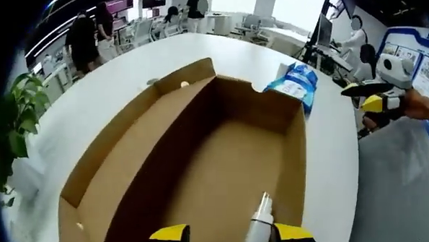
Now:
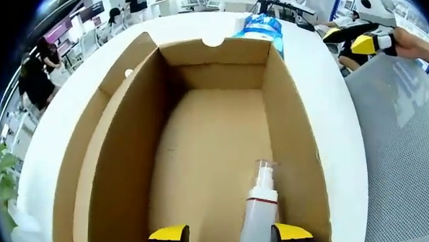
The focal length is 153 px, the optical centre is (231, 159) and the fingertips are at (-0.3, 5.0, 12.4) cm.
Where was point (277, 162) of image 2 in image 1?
[279, 198]
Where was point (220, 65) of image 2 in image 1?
[259, 106]
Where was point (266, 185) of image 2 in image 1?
[266, 211]
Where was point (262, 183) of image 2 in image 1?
[263, 209]
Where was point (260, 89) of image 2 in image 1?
[284, 136]
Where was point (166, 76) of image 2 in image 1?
[213, 99]
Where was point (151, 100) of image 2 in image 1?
[199, 116]
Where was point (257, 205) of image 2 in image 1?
[257, 225]
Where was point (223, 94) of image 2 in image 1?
[255, 130]
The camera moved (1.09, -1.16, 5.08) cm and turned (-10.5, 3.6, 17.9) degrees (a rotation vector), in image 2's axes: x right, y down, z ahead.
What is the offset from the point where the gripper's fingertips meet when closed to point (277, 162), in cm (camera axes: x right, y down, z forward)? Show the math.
Match in image 1: (279, 198)
Lens distortion: too large to triangulate
Depth ≈ 16.4 cm
Right of the camera ≈ 5.1 cm
Down from the camera ≈ 0.4 cm
From the fingertips = (right, down, depth) − fingertips = (5.1, 0.4, 16.4) − (-0.3, 5.0, 12.4) = (5.4, -4.6, 4.0) cm
Between the fingers? no
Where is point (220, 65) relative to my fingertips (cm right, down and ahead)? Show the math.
Match in image 1: (259, 106)
Lens distortion: too large to triangulate
Depth ≈ 18.4 cm
Right of the camera ≈ -1.6 cm
Down from the camera ≈ -13.0 cm
From the fingertips = (right, down, depth) − fingertips = (-1.6, -13.0, 18.4) − (-0.3, 5.0, 12.4) = (-1.3, -18.0, 6.0) cm
Between the fingers? no
